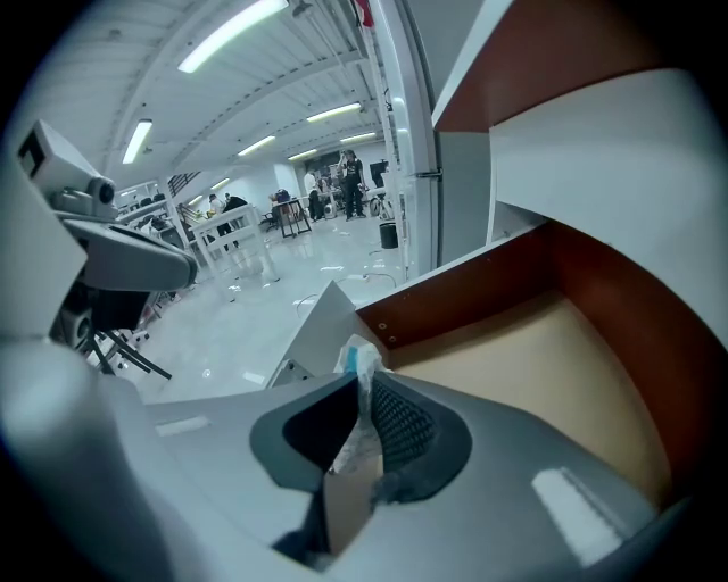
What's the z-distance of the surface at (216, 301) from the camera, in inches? 60.2 in
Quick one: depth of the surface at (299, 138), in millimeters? 3157 mm
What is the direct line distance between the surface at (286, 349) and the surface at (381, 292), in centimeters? 104.6 cm
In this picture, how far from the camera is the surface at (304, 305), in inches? 47.7 in
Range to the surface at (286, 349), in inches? 5.3 in
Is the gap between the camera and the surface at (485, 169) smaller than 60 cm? yep
